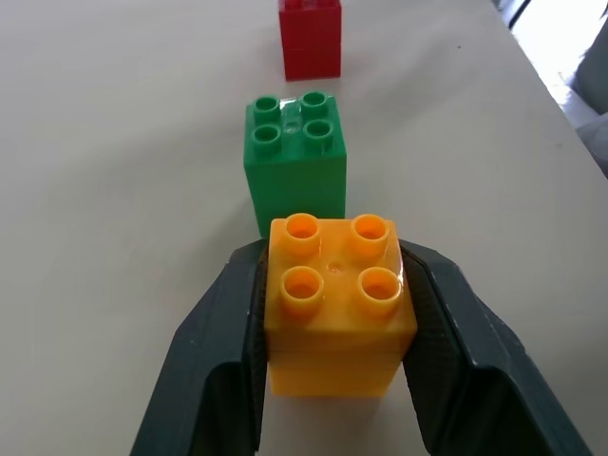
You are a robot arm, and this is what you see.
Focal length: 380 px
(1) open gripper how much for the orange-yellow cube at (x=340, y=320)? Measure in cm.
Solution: 3.0 centimetres.
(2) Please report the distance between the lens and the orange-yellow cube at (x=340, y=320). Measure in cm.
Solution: 7.4 centimetres.
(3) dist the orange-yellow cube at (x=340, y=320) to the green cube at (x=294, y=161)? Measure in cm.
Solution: 4.9 centimetres.
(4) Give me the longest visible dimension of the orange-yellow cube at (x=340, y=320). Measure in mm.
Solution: 45 millimetres.
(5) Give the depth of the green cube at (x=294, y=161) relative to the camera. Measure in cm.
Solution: 10.5 centimetres.
